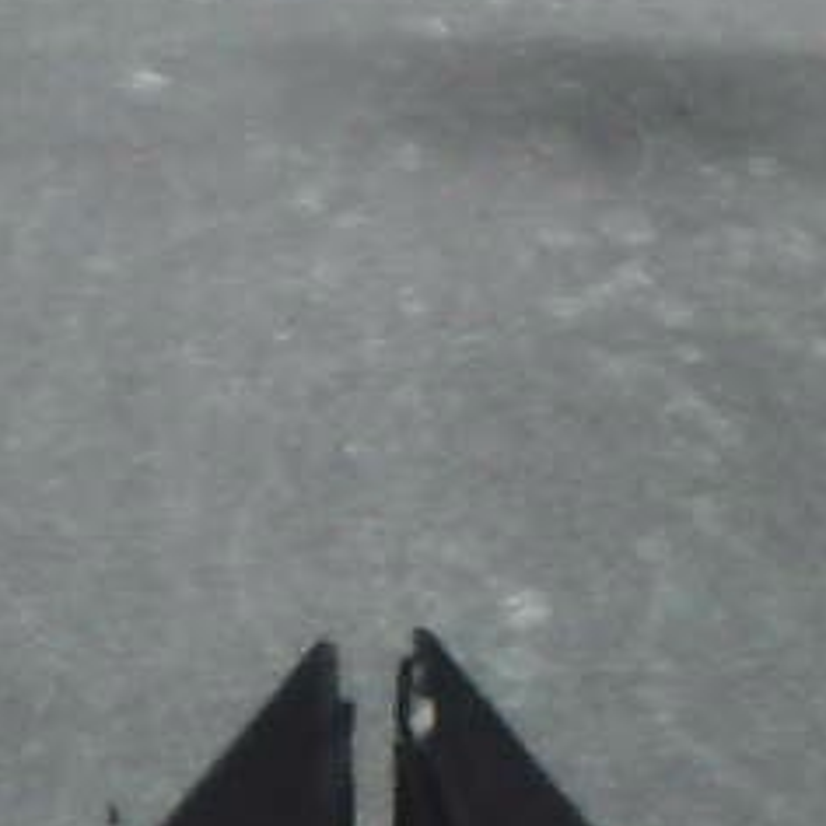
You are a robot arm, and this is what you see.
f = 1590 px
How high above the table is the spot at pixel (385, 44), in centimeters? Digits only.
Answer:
0.0
